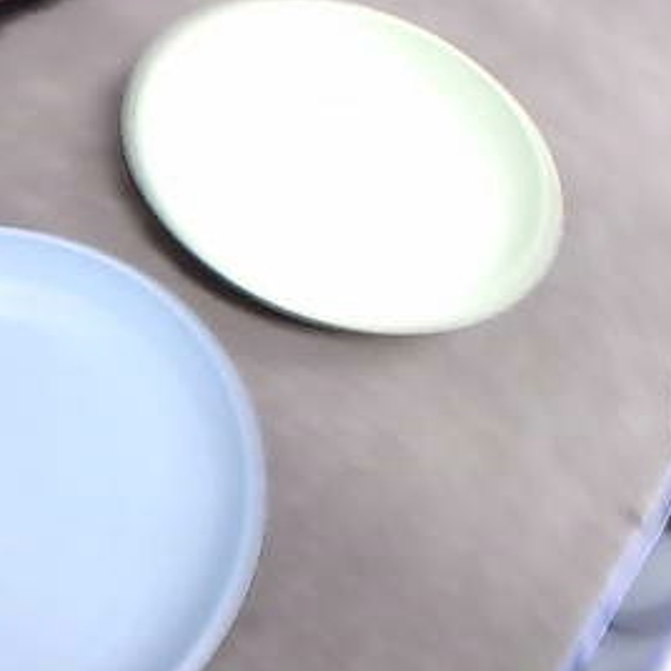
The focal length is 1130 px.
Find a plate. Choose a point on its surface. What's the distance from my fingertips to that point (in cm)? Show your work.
Where the fingertips would meet: at (296, 406), depth ≈ 13.3 cm
Plate: at (336, 161), depth ≈ 54.2 cm
Ahead = object depth - fingertip depth = 54.2 - 13.3 = 40.9 cm
Right of the fingertips ≈ 1.9 cm
Down from the fingertips ≈ -3.4 cm
Straight-line distance = √(ahead² + right² + down²) = √(40.9² + 1.9² + (-3.4)²) = 41.1 cm
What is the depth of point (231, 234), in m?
0.497
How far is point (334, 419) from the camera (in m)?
0.449
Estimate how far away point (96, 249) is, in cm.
47.7
